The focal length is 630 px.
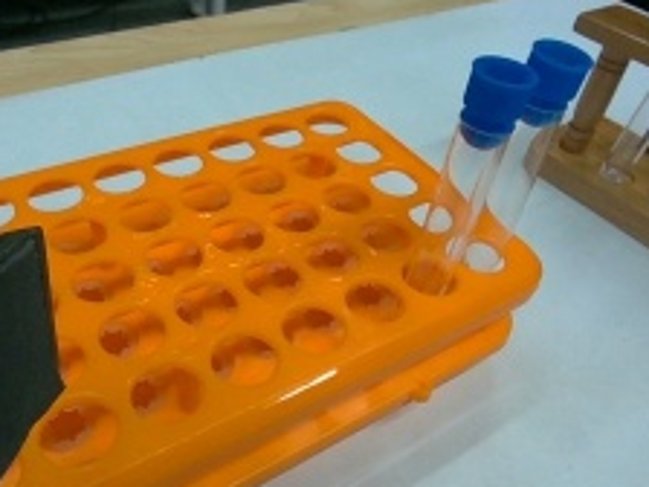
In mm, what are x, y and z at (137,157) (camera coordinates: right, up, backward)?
(-69, 31, -228)

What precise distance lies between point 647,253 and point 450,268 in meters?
0.158

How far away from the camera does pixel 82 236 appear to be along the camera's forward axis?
202 millimetres

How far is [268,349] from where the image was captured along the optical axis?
0.573 ft

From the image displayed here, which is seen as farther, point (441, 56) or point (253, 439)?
point (441, 56)

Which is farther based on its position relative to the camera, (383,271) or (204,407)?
(383,271)

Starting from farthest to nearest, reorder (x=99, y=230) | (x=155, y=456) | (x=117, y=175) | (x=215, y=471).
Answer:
(x=117, y=175), (x=99, y=230), (x=215, y=471), (x=155, y=456)

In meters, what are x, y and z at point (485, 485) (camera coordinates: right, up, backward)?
(0.051, -0.077, -0.204)

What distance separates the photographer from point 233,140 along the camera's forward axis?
248 millimetres

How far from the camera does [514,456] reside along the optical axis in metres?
0.213

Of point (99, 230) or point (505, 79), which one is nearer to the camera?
point (505, 79)

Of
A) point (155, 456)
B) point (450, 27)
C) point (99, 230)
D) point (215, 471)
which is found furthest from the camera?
point (450, 27)

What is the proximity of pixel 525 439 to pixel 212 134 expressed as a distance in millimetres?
159

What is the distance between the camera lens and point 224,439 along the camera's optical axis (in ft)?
0.508

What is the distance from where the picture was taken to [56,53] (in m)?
0.416

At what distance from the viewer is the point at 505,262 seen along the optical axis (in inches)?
8.36

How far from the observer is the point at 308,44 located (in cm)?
42.9

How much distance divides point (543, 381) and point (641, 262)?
9.9cm

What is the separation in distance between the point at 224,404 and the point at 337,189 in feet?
0.329

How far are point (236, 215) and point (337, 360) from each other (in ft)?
0.215

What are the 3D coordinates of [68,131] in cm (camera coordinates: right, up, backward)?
(-13.2, 5.7, -31.6)

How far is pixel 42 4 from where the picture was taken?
1.794 metres

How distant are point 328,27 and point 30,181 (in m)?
0.347
